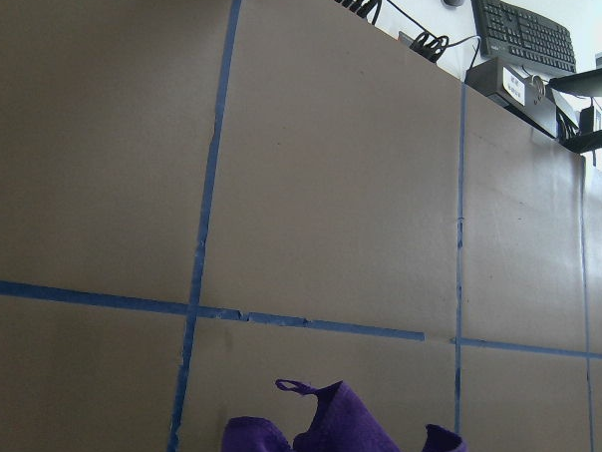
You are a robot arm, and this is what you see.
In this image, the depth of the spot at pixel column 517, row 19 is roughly 107.4 centimeters.
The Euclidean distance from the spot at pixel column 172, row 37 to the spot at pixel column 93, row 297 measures 25.1 centimeters.
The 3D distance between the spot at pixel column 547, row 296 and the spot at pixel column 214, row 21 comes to 69.9 centimeters.
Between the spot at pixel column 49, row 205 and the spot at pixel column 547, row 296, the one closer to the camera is the spot at pixel column 49, row 205.
